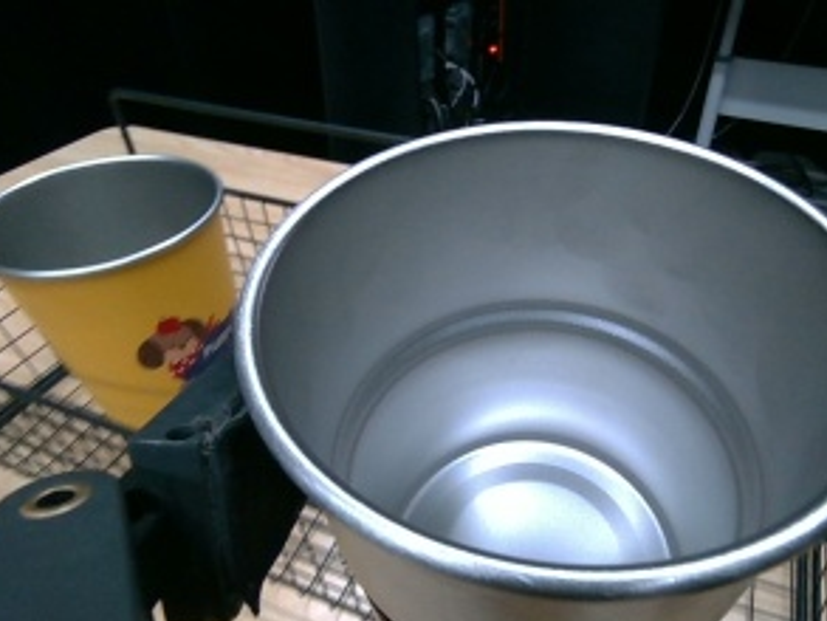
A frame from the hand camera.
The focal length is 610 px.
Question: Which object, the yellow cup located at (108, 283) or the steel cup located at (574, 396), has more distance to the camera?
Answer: the yellow cup

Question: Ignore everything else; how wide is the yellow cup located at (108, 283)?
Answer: about 8.3cm

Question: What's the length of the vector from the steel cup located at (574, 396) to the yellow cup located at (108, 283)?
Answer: about 16.1cm

